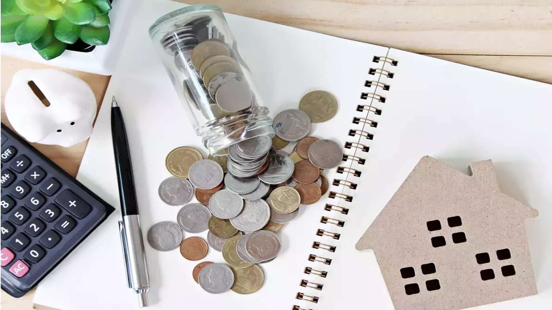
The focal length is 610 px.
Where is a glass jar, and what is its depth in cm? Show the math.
Position in the image: (211, 77)
Opposite edges: (176, 10), (243, 139)
Span in pixels = √((243 - 176)² + (139 - 10)²) = 145 px
True span ≈ 9.3 cm
Depth = focal length × true span / span in pixels = 610 × 9.3 / 145 = 39.1 cm
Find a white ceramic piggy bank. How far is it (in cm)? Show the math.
Position in the image: (60, 109)
Opposite edges: (6, 93), (93, 120)
Span in pixels = √((93 - 6)² + (120 - 93)²) = 91 px
True span ≈ 5.5 cm
Depth = focal length × true span / span in pixels = 610 × 5.5 / 91 = 36.9 cm
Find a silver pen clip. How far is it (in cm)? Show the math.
Position in the image: (124, 252)
Opposite edges: (120, 220), (130, 288)
Span in pixels = √((130 - 120)² + (288 - 220)²) = 69 px
True span ≈ 4.4 cm
Depth = focal length × true span / span in pixels = 610 × 4.4 / 69 = 38.9 cm
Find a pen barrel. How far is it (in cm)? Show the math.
Position in the image: (123, 164)
Opposite edges: (115, 107), (130, 214)
Span in pixels = √((130 - 115)² + (214 - 107)²) = 108 px
True span ≈ 7.1 cm
Depth = focal length × true span / span in pixels = 610 × 7.1 / 108 = 40.1 cm
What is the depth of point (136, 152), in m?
0.406
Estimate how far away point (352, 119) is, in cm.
40.4
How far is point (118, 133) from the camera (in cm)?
39.9
